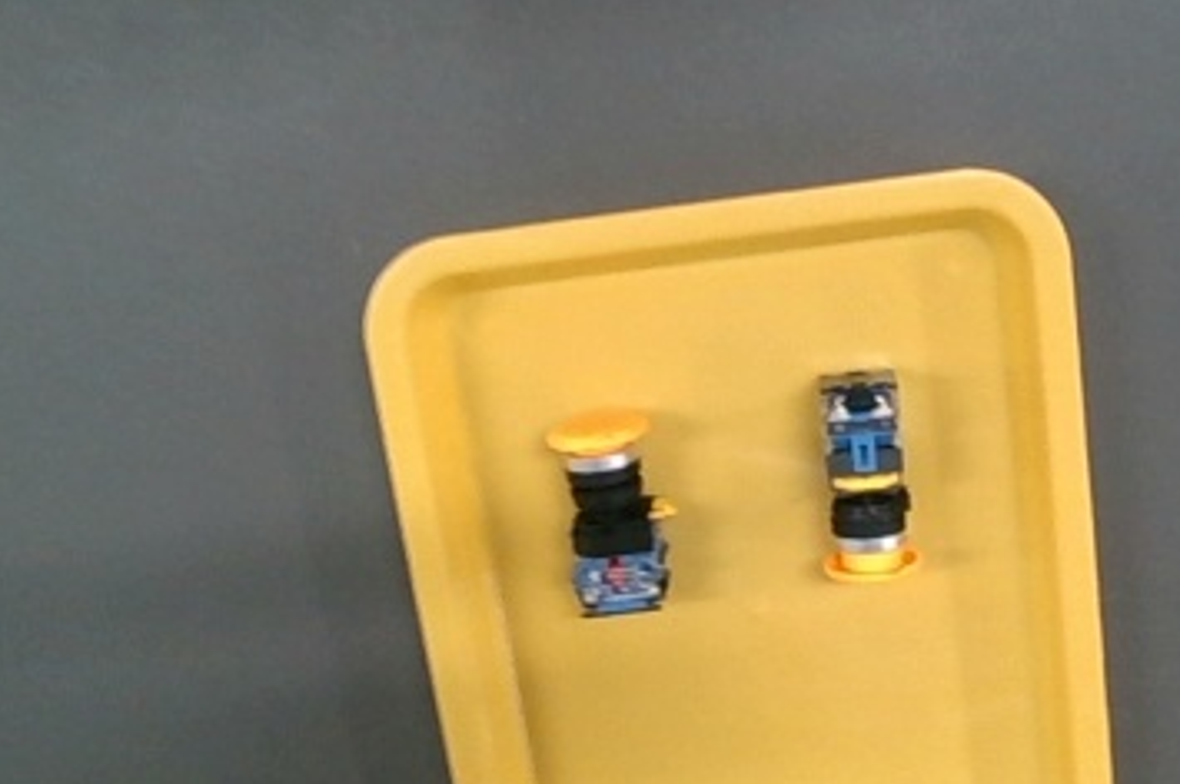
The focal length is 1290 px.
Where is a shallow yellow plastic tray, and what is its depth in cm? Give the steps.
Pixel: (792, 782)
Endpoints: (426, 640), (1093, 559)
Span in pixels = √((1093 − 426)² + (640 − 559)²) = 672 px
True span ≈ 26.4 cm
Distance = focal length × true span ÷ span in pixels = 1290 × 26.4 ÷ 672 = 50.7 cm
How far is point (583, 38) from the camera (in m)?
0.49
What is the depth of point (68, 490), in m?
0.54
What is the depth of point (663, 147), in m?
0.50
